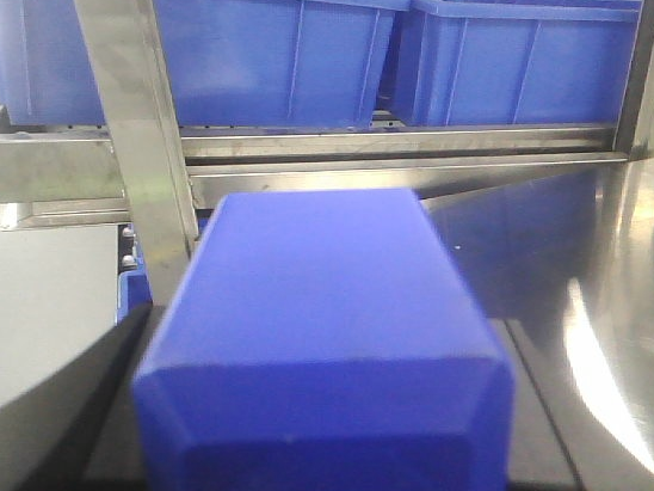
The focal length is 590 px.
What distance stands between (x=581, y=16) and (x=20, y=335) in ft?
4.925

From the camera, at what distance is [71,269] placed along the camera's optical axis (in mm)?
1836

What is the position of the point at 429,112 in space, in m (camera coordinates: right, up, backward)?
(0.126, 0.164, -0.730)

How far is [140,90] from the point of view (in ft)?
1.739

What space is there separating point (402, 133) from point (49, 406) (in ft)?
2.146

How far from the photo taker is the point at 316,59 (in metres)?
0.702

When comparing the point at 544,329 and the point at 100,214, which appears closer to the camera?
the point at 544,329

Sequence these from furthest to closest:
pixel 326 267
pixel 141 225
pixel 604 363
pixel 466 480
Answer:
pixel 141 225
pixel 604 363
pixel 326 267
pixel 466 480

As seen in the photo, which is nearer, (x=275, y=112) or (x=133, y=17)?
(x=133, y=17)

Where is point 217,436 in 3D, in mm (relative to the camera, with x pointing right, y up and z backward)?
(-12, -21, -66)

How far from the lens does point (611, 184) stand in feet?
2.316

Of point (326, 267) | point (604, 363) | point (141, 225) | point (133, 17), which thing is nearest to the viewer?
point (326, 267)

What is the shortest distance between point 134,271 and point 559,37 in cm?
76.6

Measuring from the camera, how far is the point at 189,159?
62.9 centimetres

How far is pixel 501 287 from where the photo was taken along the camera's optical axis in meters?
0.531

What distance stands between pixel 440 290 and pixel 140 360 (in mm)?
49

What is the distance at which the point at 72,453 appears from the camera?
0.238ft

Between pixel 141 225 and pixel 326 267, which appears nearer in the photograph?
pixel 326 267

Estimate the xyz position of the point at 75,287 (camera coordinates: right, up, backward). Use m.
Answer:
(-0.750, -0.125, -1.747)

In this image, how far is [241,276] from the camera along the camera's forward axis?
0.090 metres

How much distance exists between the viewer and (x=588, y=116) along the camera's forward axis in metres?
0.802

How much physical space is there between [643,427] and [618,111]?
52.2 cm

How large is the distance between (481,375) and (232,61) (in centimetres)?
64.8
